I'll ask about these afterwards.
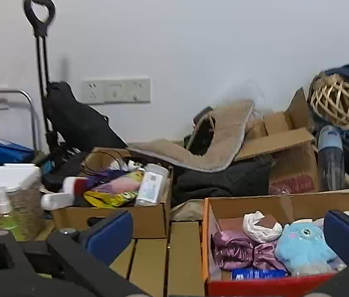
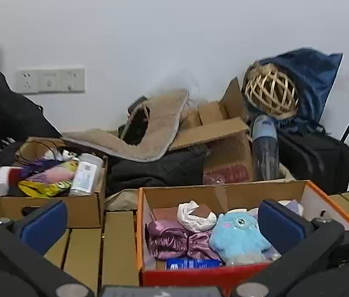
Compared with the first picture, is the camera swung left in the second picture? no
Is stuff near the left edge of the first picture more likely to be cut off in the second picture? yes
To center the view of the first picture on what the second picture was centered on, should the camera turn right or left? right
